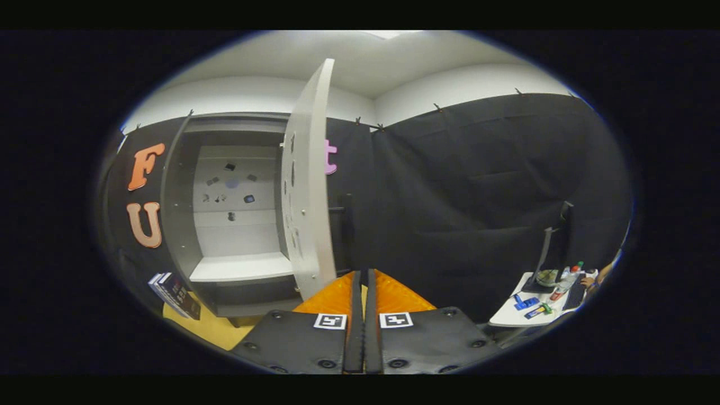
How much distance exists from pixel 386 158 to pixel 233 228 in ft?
3.37

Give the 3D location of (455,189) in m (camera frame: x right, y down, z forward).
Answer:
(0.506, -0.129, 0.940)

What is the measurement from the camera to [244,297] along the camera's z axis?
1.951 ft

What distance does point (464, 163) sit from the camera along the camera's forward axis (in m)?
0.89

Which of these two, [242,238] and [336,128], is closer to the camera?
[242,238]

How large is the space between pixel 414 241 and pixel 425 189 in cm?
36.7

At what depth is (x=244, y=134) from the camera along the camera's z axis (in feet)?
1.58

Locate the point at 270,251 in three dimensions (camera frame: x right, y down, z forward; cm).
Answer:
(-41.1, 21.0, 71.3)

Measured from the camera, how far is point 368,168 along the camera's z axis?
4.040 feet

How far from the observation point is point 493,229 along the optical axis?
79.1 centimetres

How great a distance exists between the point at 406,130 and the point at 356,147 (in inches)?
15.25

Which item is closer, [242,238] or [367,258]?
[242,238]

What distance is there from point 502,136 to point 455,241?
28.98 inches

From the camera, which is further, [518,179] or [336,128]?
[336,128]

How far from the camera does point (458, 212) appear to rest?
929 millimetres

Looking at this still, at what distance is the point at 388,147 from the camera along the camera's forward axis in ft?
3.95

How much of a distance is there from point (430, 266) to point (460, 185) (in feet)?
1.89

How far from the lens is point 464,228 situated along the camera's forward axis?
0.90 m

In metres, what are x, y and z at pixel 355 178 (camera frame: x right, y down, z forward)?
(-0.058, -0.234, 1.164)

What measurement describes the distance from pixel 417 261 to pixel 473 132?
0.95 meters

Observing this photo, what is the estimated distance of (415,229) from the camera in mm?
1084
